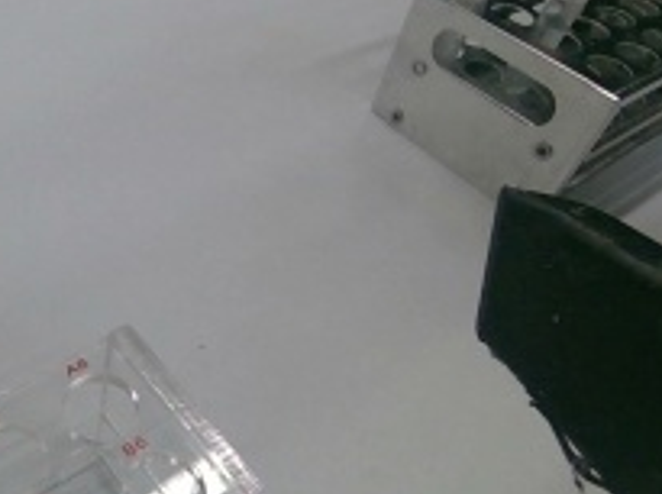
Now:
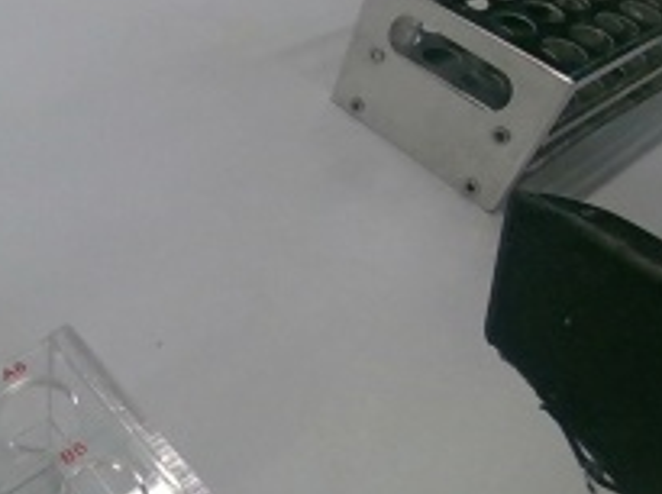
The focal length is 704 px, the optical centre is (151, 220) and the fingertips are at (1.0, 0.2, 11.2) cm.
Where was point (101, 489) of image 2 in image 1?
[158, 482]
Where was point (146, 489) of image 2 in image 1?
[204, 483]
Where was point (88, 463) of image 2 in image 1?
[148, 456]
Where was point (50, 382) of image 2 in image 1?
[107, 379]
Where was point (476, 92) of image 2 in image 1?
[518, 106]
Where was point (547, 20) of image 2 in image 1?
[591, 37]
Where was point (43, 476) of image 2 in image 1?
[93, 469]
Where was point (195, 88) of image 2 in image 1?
[236, 97]
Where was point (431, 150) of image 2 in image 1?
[471, 163]
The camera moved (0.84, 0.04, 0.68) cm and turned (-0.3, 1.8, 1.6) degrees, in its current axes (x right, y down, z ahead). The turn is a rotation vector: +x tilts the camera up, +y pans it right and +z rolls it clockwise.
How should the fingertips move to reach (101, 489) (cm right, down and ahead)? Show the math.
Match in image 1: (158, 482)
Lens distortion: small
With the camera's turn undone = (158, 482) rotated by (0.3, -1.8, -1.6) degrees = (143, 478)
Parallax in x = 143 − 101 = 42 px
Pixels from centre = 143 − 151 = -8 px
Depth = (focal length × move right − pixels from centre × move ahead) ÷ parallax = (704 × 0.84 − (-8) × 0.68) ÷ 42 = (591.36 − (-5.44)) ÷ 42 = 596.8 ÷ 42 = 14.2 cm
Right of the camera = (x − centre x) × depth ÷ focal length = (101 − 151) × 14.2 ÷ 704 = -1.0 cm
Down from the camera = (y − centre y) × depth ÷ focal length = (489 − 220) × 14.2 ÷ 704 = 5.4 cm
Offset = (right, down, depth) − fingertips = (-1.0, 5.4, 14.2) − (1.0, 0.2, 11.2) = (-2.0, 5.2, 3.0) cm
Would the fingertips close on that exact spot? no
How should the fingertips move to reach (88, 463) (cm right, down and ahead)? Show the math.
Match in image 1: (148, 456)
Lens distortion: small
With the camera's turn undone = (148, 456) rotated by (0.3, -1.8, -1.6) degrees = (132, 452)
Parallax in x = 132 − 88 = 44 px
Pixels from centre = 132 − 151 = -19 px
Depth = (focal length × move right − pixels from centre × move ahead) ÷ parallax = (704 × 0.84 − (-19) × 0.68) ÷ 44 = (591.36 − (-12.92)) ÷ 44 = 604.28 ÷ 44 = 13.7 cm
Right of the camera = (x − centre x) × depth ÷ focal length = (88 − 151) × 13.7 ÷ 704 = -1.2 cm
Down from the camera = (y − centre y) × depth ÷ focal length = (463 − 220) × 13.7 ÷ 704 = 4.7 cm
Offset = (right, down, depth) − fingertips = (-1.2, 4.7, 13.7) − (1.0, 0.2, 11.2) = (-2.2, 4.5, 2.5) cm
Would the fingertips close on that exact spot? no
